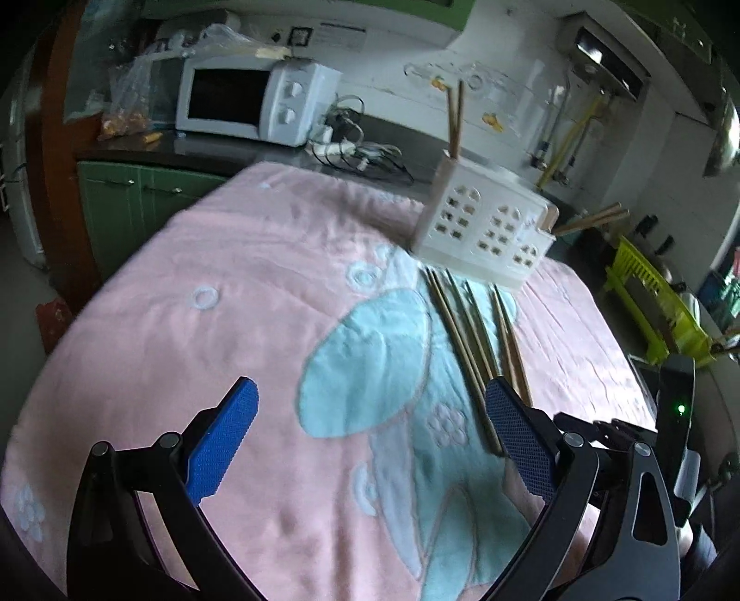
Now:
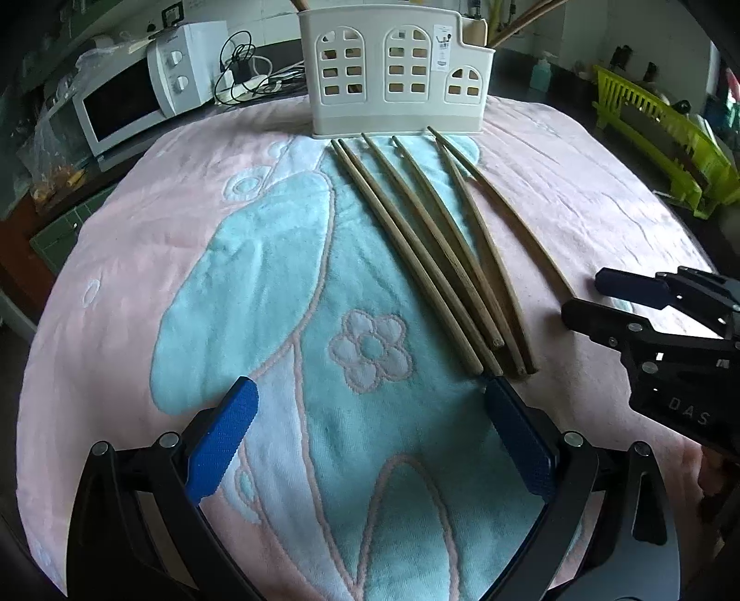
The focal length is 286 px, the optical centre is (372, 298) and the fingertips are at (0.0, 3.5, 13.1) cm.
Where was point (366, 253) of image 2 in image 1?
[449, 369]
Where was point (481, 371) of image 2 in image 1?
[500, 451]
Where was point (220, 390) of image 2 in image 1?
[359, 430]
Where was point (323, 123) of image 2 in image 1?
[422, 248]
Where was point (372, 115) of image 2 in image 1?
[458, 258]
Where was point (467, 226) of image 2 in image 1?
[502, 369]
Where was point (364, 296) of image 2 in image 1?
[447, 396]
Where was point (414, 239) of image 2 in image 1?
[476, 369]
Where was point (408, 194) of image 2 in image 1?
[475, 335]
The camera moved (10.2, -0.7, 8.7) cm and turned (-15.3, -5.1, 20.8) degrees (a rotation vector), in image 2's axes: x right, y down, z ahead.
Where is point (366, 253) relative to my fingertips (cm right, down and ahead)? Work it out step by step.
Same point in image 1: (449, 369)
Lens distortion: small
Corrected for the turn = (449, 369) rotated by (15.3, 5.1, -20.8) degrees = (482, 257)
Shift in x = 482 − 366 = 116 px
Pixels from centre = 482 − 372 = 110 px
Depth = (focal length × move right − pixels from centre × move ahead) ÷ shift = (286 × 10.2 − 110 × 8.7) ÷ 116 = (2917.2 − 957) ÷ 116 = 1960.2 ÷ 116 = 16.9 cm
Right of the camera = (x − centre x) × depth ÷ focal length = (366 − 372) × 16.9 ÷ 286 = -0.4 cm
Down from the camera = (y − centre y) × depth ÷ focal length = (253 − 298) × 16.9 ÷ 286 = -2.7 cm
Offset = (right, down, depth) − fingertips = (-0.4, -2.7, 16.9) − (0.0, 3.5, 13.1) = (-0.4, -6.2, 3.8) cm
Between the fingers? no
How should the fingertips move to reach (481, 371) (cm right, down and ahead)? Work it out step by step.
Same point in image 1: (500, 451)
Lens distortion: too large to triangulate
Depth ≈ 11.6 cm
Right of the camera ≈ 4.8 cm
Down from the camera ≈ 3.2 cm
Offset = (right, down, depth) − fingertips = (4.8, 3.2, 11.6) − (0.0, 3.5, 13.1) = (4.8, -0.3, -1.5) cm
Between the fingers? maybe
